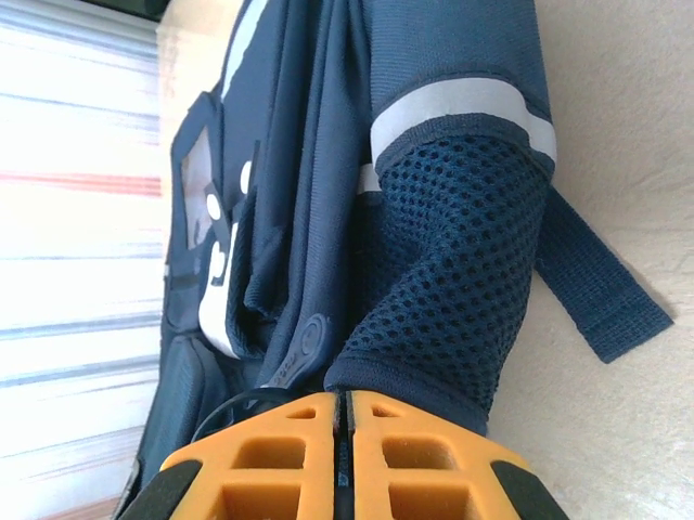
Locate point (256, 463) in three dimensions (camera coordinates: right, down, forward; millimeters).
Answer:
(-16, 35, 72)

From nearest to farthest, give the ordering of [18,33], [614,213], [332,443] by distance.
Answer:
[332,443] → [614,213] → [18,33]

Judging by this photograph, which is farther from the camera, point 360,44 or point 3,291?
point 3,291

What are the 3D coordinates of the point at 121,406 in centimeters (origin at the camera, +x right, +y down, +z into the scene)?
(-35.6, 23.2, 65.9)

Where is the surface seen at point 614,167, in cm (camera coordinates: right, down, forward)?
(8.6, -3.0, 13.6)

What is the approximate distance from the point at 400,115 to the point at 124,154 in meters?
0.650

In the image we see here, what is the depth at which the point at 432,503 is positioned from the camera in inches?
2.34

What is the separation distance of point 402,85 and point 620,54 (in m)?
0.073

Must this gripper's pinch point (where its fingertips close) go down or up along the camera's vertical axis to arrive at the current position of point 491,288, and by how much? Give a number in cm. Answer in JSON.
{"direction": "up", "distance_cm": 2.8}

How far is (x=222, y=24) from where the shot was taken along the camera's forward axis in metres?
0.409

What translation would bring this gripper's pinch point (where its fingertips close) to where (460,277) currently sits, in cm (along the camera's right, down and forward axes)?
(2.6, -3.1, 0.9)

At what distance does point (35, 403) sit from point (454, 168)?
2.349ft

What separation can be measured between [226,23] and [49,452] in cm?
63.2

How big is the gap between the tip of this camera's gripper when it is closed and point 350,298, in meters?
0.050

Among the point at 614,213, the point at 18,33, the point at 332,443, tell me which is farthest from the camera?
the point at 18,33

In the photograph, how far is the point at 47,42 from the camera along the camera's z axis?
1.927 ft

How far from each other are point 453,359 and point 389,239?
0.140ft

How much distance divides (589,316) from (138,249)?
2.181ft

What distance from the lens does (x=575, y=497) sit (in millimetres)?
150

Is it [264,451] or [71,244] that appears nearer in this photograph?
[264,451]

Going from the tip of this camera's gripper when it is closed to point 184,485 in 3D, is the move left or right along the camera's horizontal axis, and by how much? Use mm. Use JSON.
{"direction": "left", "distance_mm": 23}

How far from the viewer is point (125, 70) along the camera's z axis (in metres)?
0.644

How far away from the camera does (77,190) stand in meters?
0.615

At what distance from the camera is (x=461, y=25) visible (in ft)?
0.387

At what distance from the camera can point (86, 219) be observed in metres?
0.622

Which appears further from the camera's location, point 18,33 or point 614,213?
point 18,33

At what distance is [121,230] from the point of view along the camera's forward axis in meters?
0.649
